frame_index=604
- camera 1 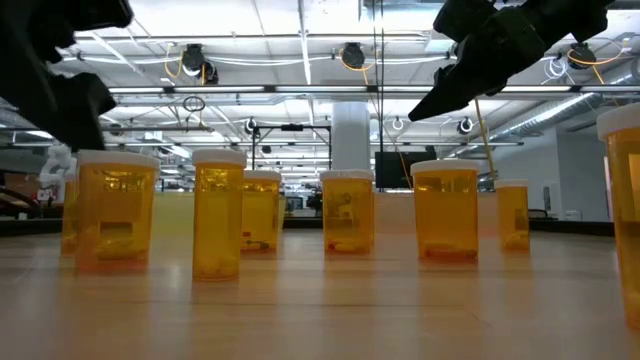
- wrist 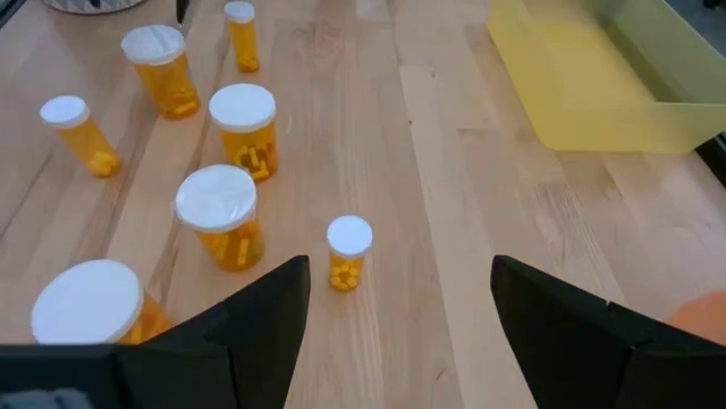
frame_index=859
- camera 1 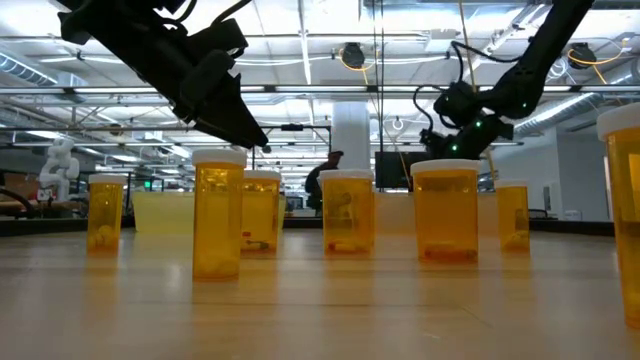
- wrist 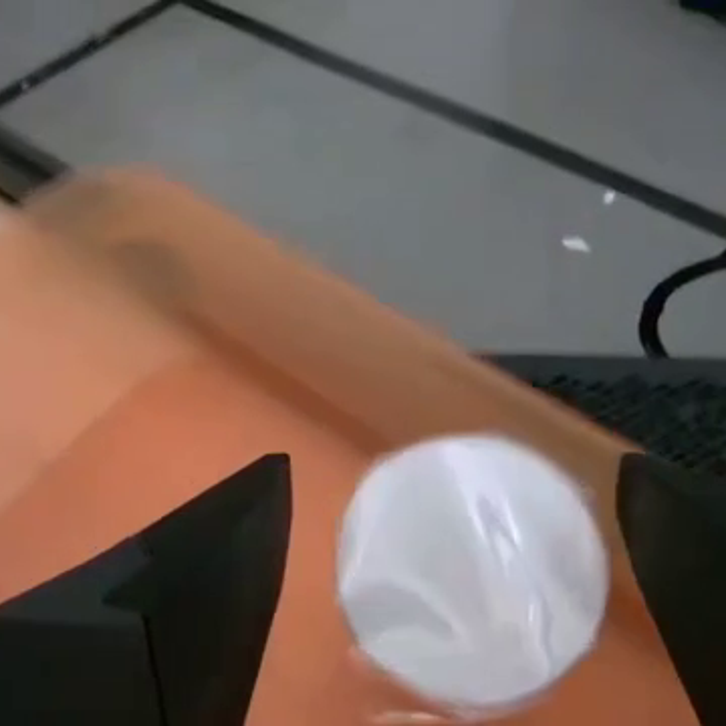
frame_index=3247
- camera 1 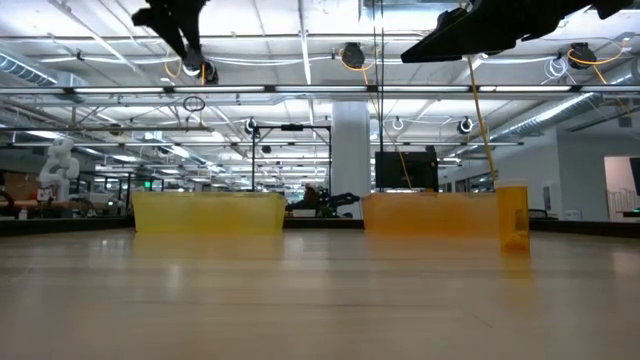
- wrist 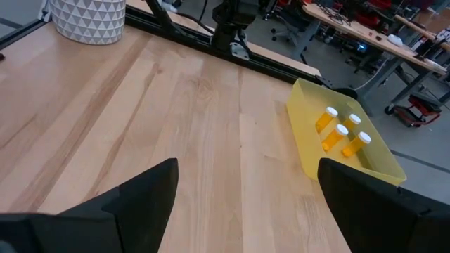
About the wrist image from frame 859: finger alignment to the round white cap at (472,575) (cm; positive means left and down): [-0.3, +1.2]
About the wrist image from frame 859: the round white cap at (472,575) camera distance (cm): 10.4
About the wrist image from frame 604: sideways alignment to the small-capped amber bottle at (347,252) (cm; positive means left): +2.0
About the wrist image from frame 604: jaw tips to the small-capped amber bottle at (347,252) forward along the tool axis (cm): 8.7
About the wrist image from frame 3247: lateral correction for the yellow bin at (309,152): right
